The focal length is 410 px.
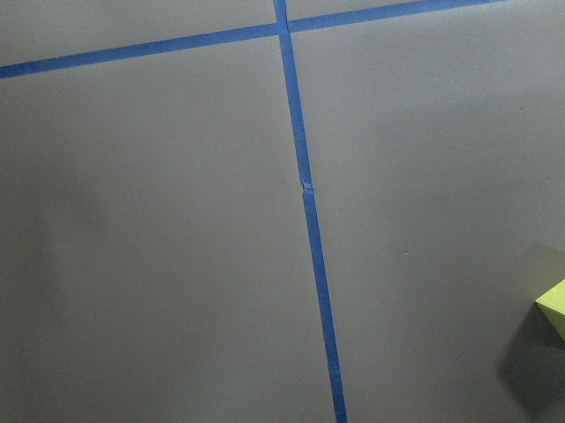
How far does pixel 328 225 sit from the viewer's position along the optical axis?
35.1 centimetres

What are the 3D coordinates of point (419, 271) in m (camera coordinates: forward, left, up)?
(0.354, -0.118, -0.050)

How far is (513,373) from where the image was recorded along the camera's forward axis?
36.1 cm

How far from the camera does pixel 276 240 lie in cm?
35.1

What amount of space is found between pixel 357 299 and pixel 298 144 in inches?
5.59

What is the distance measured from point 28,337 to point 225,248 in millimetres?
188

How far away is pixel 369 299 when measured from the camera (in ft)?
1.166

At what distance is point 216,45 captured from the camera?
0.339 metres

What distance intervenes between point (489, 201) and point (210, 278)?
0.812 ft

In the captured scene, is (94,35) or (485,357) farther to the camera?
(485,357)

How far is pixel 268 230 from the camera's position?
1.149 feet

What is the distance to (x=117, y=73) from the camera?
340mm

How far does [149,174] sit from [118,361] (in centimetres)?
16.5

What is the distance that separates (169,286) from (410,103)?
10.08 inches

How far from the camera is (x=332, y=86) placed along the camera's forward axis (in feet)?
1.124

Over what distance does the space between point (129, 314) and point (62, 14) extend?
0.841 ft

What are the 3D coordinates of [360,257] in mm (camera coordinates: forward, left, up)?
(353, -67, -38)

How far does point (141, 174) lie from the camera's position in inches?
13.62

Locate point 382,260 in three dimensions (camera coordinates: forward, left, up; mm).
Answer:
(353, -86, -40)
